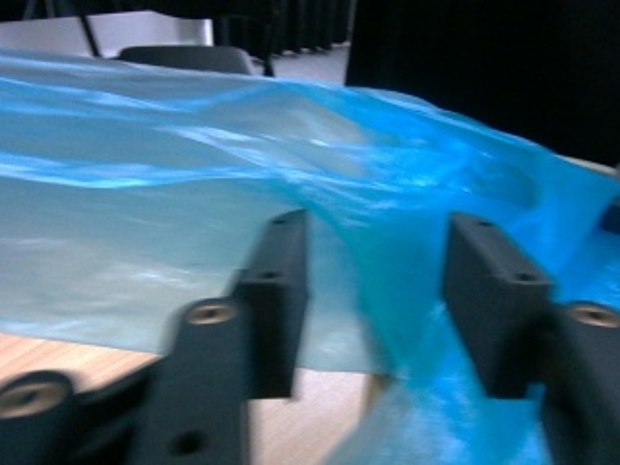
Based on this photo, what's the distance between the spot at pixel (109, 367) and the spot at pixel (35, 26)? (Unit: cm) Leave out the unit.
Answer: 161.4
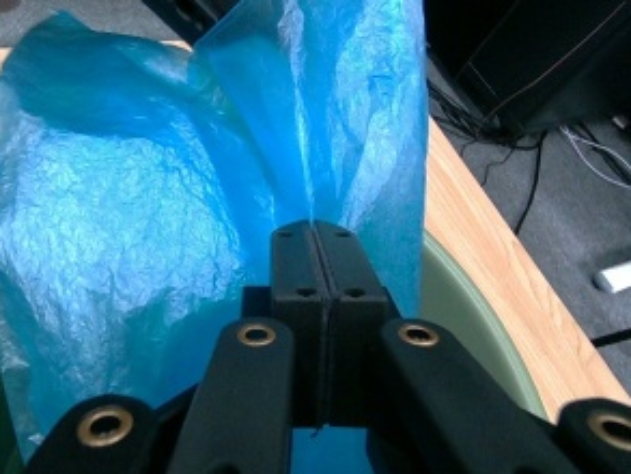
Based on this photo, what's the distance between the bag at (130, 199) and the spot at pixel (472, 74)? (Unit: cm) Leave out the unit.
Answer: 165.9
